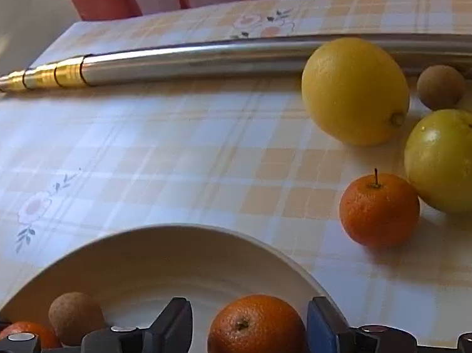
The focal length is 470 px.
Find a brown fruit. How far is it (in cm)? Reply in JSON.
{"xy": [441, 86], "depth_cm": 24.5}
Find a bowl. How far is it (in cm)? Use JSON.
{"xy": [171, 233], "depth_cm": 21.8}
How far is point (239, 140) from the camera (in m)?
0.293
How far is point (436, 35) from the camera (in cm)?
25.7
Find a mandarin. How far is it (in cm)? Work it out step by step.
Pixel: (379, 208)
Edge pixels: (345, 189), (414, 231)
Size in pixels = √((414 − 345)² + (231 − 189)²) = 81 px
Physical size ≈ 3.6 cm
Depth = focal length × physical size ÷ size in pixels = 470 × 3.6 ÷ 81 = 20.9 cm
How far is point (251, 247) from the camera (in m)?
0.197
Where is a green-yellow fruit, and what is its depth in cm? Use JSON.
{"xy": [456, 161], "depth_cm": 18.4}
